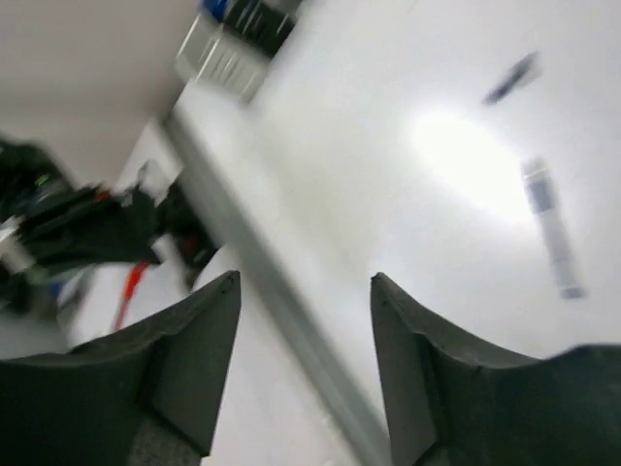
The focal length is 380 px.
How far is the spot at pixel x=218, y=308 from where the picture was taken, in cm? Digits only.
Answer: 12.4
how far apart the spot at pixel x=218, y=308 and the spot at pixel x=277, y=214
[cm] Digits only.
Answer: 46.8
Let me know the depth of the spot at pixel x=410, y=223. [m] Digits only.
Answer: 0.456
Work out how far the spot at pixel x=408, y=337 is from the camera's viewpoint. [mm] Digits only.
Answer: 93
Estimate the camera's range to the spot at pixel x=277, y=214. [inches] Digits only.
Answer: 23.1
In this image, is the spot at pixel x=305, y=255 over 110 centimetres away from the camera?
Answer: no
